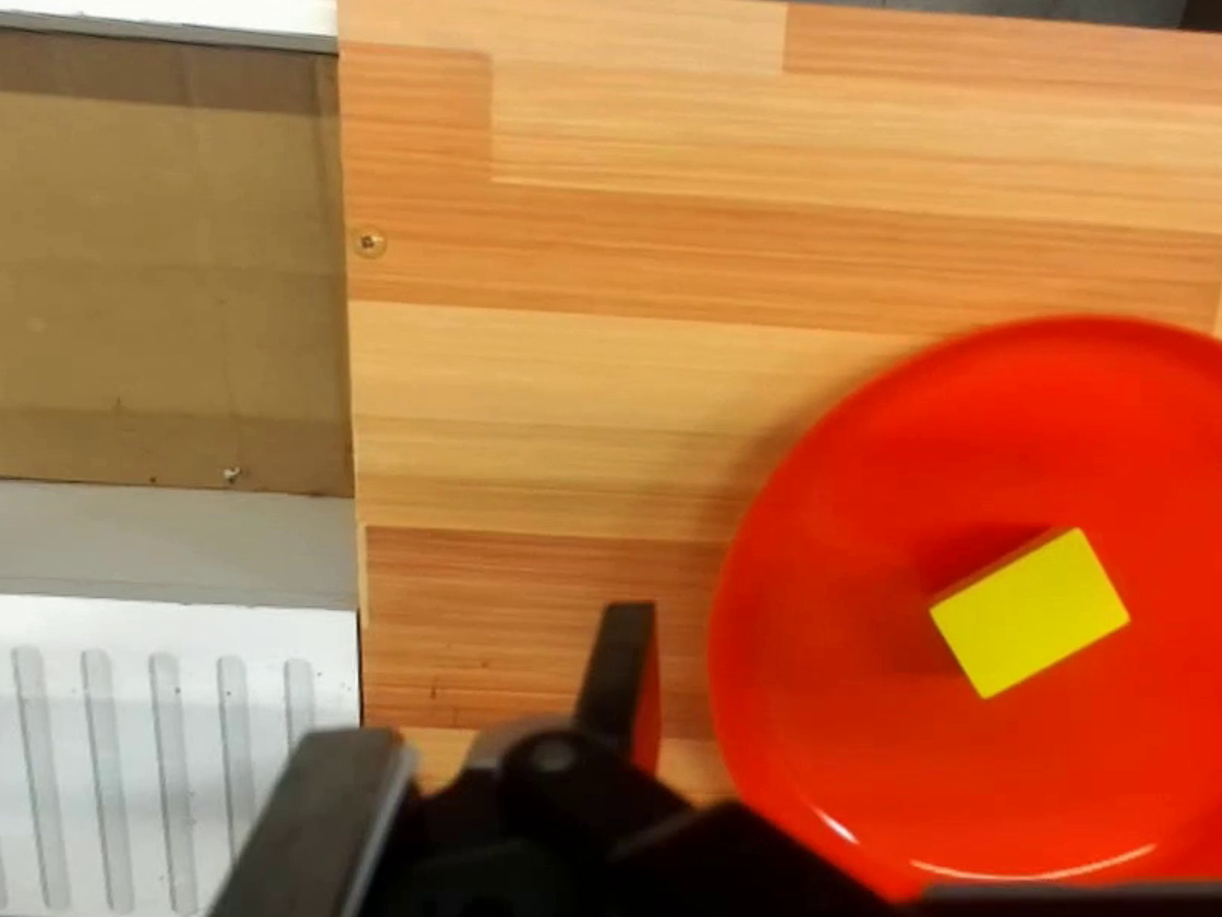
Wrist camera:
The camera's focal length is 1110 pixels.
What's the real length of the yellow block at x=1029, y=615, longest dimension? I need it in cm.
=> roughly 5 cm
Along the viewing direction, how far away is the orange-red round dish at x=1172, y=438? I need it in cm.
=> roughly 30 cm
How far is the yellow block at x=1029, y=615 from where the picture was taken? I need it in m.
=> roughly 0.30 m
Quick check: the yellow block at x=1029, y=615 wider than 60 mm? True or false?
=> false
